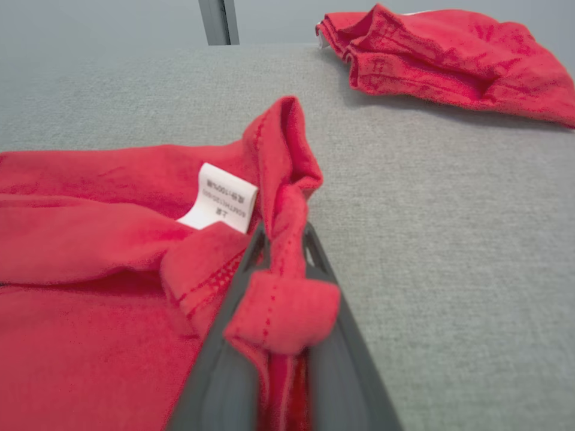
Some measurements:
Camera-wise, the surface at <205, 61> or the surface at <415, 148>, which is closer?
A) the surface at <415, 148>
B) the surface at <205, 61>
A) the surface at <415, 148>
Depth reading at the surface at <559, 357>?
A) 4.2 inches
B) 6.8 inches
A) 4.2 inches
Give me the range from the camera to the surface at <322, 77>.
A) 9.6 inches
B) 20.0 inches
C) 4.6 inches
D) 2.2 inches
A) 9.6 inches
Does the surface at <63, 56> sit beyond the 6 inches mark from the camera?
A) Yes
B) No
A) Yes
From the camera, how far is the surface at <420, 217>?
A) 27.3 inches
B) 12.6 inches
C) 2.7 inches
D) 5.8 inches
D) 5.8 inches
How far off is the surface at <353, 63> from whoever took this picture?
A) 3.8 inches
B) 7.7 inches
B) 7.7 inches
